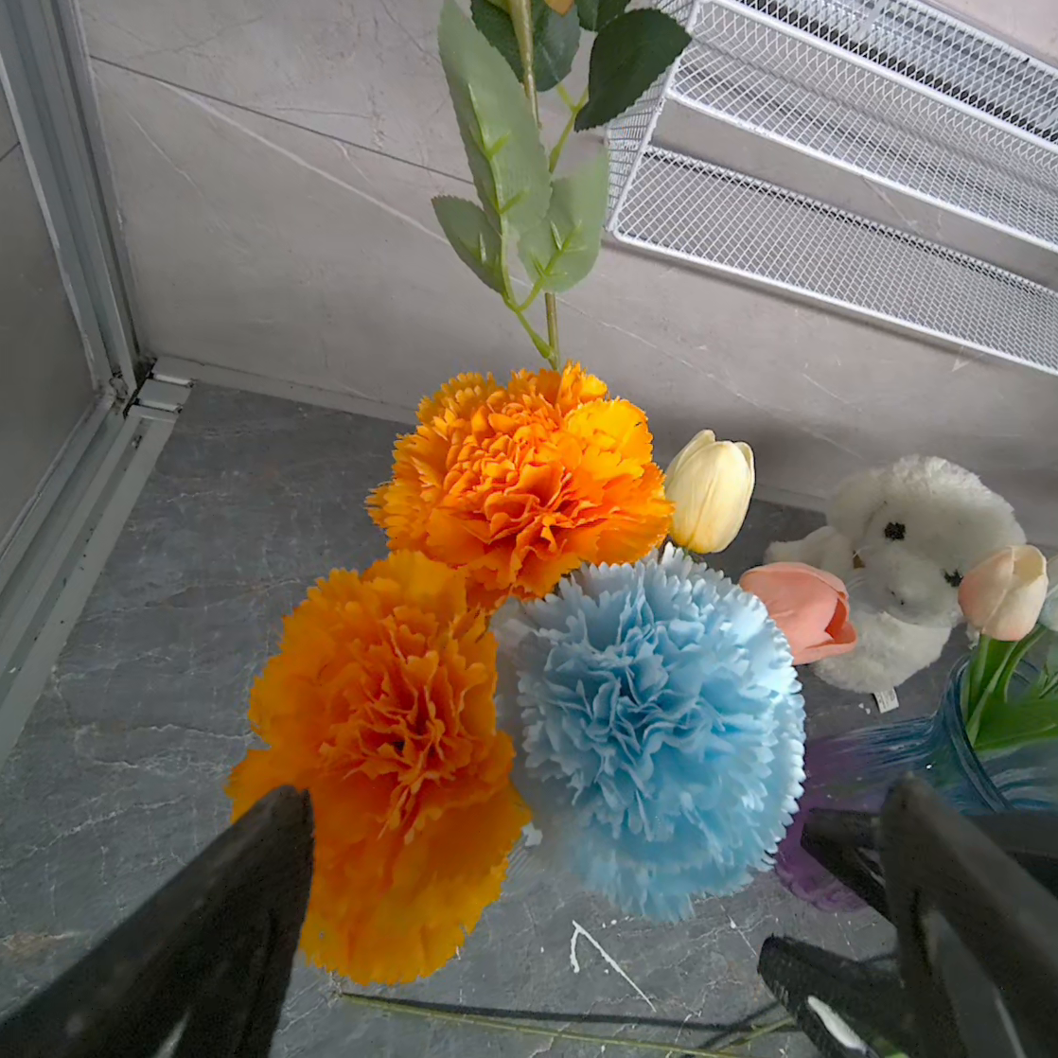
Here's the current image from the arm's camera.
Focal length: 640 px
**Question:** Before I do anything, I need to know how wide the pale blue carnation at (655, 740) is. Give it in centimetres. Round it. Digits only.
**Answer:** 6

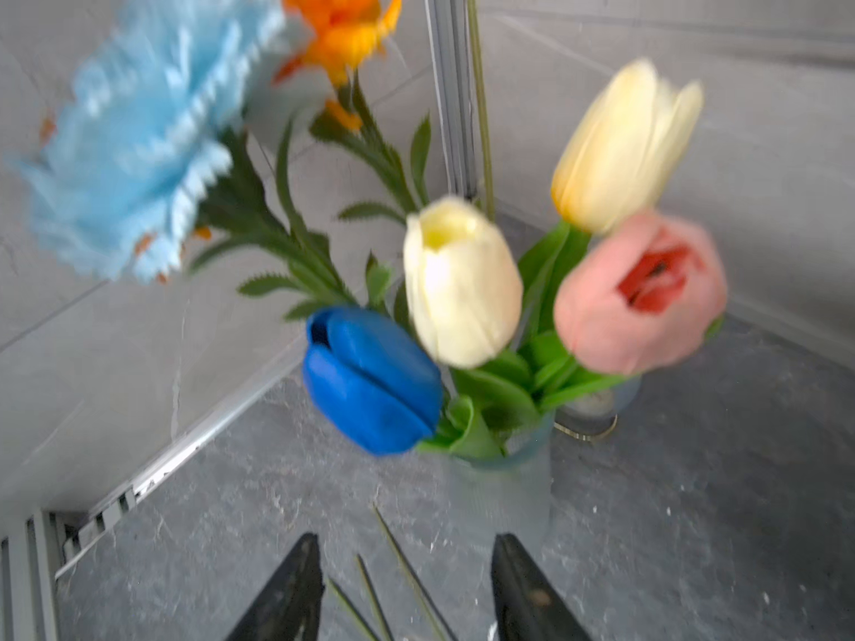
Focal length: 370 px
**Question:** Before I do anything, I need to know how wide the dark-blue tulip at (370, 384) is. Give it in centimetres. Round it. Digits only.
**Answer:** 3

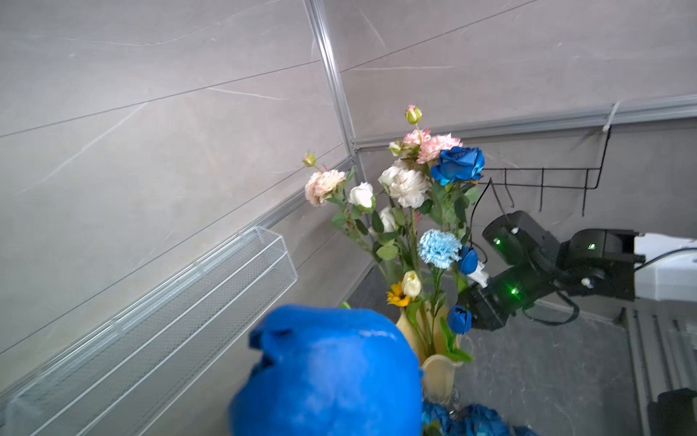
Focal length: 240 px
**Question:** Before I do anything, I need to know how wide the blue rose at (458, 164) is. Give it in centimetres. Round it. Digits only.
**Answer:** 5

